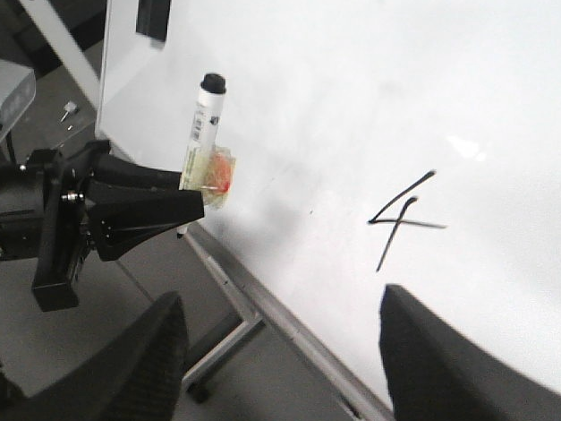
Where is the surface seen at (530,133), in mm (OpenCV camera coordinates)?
(125, -38, 221)

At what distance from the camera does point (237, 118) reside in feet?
1.486

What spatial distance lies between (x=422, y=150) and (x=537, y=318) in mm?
112

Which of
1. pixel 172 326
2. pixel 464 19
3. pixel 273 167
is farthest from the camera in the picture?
pixel 273 167

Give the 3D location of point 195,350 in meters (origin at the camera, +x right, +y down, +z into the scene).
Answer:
(-0.270, 0.444, 1.408)

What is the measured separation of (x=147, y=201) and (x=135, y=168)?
4.4 centimetres

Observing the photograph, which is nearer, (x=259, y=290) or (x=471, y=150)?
(x=471, y=150)

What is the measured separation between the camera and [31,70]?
0.849ft

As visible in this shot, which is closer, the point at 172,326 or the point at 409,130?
the point at 172,326

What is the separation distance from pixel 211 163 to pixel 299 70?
0.128m

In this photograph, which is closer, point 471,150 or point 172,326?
point 172,326

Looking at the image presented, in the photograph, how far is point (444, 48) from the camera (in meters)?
0.258

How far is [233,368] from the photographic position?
1454 mm

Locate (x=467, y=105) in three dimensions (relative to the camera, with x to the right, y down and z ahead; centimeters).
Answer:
(10.5, -5.9, 24.7)

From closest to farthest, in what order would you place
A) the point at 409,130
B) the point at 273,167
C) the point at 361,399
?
the point at 409,130 < the point at 361,399 < the point at 273,167

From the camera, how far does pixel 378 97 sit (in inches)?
11.80

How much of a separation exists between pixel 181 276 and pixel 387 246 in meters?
1.055

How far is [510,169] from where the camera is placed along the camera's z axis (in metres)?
0.230

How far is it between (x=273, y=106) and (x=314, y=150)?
7.3 centimetres

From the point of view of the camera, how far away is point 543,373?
22.1 cm

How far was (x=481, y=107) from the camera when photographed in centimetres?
24.1

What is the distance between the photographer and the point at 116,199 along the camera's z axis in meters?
0.264

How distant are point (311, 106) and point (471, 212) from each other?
0.160m
